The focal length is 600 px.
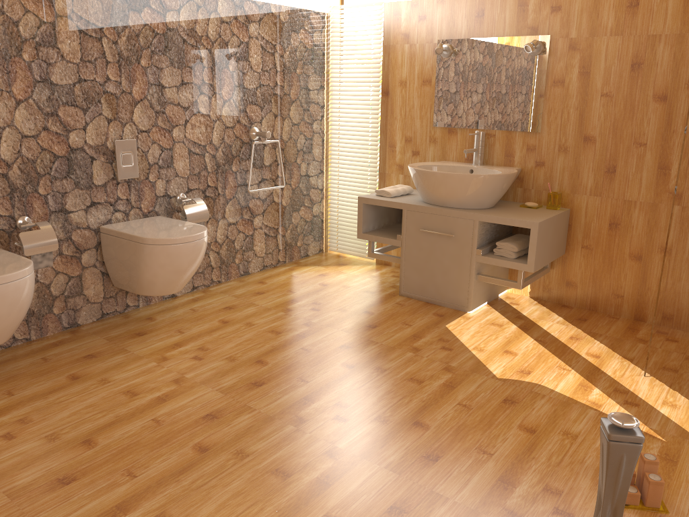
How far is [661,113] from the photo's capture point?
3.02 metres

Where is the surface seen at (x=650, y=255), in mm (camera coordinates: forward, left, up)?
(3188, -1634, 16)

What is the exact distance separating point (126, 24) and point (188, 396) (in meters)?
1.86

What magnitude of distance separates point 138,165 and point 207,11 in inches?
37.6

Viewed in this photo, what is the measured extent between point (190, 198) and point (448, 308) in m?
1.60

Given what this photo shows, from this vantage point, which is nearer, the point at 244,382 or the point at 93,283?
the point at 244,382

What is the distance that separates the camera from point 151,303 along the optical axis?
11.1ft

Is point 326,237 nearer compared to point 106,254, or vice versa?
point 106,254

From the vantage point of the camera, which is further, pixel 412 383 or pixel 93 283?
pixel 93 283

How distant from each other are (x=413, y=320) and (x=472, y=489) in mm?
1423

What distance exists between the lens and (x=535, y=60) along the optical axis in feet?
11.0

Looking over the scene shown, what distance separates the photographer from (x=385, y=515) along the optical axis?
1.74 meters

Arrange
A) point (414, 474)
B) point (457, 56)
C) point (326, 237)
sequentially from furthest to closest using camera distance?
point (326, 237) > point (457, 56) > point (414, 474)

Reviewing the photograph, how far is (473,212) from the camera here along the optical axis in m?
3.24

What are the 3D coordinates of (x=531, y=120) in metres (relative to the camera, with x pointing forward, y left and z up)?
(3.42, -1.07, 0.79)

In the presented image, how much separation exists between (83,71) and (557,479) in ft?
8.73

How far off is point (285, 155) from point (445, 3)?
138 centimetres

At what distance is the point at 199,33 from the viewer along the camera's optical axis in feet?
10.9

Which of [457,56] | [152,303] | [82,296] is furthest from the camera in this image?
[457,56]

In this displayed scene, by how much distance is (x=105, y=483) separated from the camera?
186 centimetres

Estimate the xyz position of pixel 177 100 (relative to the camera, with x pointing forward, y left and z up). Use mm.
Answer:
(3273, 917, 866)

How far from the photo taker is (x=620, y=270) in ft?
10.8

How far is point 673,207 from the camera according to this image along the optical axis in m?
2.38
